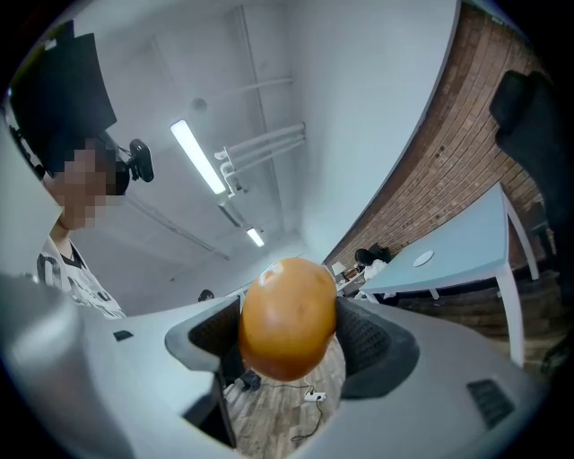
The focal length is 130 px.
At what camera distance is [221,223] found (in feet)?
10.523

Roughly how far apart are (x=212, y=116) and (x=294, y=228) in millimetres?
4301

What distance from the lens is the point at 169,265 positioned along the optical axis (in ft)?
11.090

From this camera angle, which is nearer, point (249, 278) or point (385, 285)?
point (385, 285)

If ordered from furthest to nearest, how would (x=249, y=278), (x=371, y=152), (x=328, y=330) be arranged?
(x=249, y=278)
(x=371, y=152)
(x=328, y=330)

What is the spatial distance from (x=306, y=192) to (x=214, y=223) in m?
2.296

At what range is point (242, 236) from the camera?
414.2cm

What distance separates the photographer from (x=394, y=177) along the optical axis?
1093 millimetres

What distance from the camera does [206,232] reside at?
10.448ft

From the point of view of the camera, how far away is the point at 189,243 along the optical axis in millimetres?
3137

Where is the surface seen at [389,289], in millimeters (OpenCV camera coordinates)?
(709, 401, 757)

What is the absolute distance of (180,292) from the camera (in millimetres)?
4078

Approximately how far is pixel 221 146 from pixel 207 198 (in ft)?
3.504

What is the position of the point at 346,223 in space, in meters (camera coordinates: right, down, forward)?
(0.972, -0.117, 2.082)

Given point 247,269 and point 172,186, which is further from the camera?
point 247,269

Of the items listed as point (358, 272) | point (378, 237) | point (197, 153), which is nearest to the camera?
point (197, 153)

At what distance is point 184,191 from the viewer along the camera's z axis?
204.1 cm

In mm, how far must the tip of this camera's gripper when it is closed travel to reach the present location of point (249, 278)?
4861

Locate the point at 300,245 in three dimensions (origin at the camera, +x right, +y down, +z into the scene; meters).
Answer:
(0.501, 0.535, 5.011)

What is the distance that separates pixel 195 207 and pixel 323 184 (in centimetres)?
249.9

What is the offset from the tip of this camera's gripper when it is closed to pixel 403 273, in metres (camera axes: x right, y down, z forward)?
(0.814, 0.245, 0.638)

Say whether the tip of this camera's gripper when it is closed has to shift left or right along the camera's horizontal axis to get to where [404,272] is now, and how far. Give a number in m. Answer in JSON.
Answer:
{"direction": "right", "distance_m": 0.822}

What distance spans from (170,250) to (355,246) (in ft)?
14.425

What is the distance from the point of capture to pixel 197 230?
296.1cm

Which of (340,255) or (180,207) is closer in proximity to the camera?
(180,207)

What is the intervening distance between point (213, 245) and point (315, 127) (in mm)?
3842

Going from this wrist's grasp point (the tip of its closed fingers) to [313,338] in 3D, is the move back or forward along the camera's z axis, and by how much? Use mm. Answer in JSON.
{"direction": "back", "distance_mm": 41}
